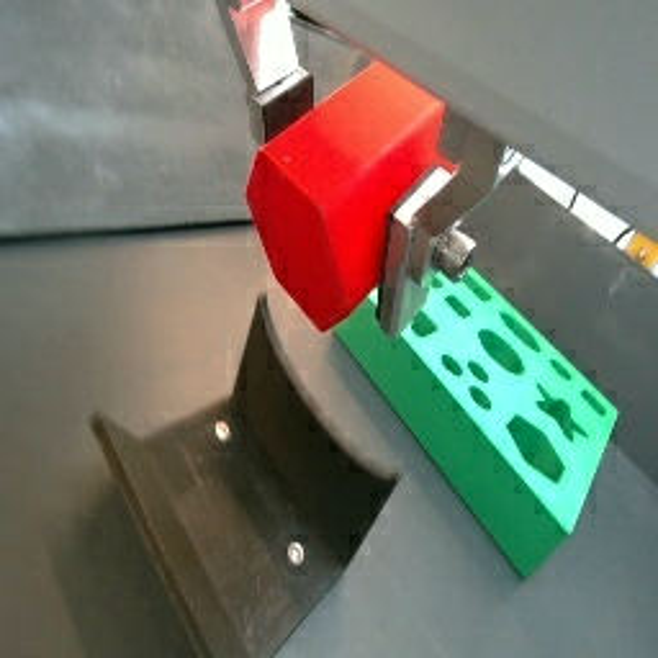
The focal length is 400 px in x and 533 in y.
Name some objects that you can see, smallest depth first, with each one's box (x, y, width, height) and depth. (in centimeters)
black plastic bracket: [93, 298, 305, 360]; 24.2 cm
green block with holes: [337, 270, 280, 306]; 35.4 cm

